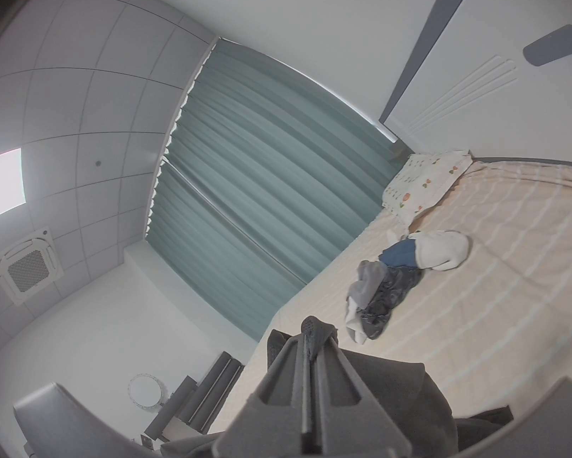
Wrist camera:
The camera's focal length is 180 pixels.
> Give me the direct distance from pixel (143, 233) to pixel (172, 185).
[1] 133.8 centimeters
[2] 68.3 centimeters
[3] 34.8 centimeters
[1]
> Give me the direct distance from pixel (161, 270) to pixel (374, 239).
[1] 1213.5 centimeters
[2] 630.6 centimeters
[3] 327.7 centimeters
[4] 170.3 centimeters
[3]
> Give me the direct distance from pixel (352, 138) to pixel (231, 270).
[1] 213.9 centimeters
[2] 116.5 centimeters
[1]
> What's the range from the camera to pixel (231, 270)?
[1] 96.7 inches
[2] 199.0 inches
[1]
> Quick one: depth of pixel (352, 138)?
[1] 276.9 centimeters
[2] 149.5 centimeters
[2]
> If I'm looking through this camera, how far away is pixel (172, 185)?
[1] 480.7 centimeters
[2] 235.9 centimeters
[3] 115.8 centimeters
[2]
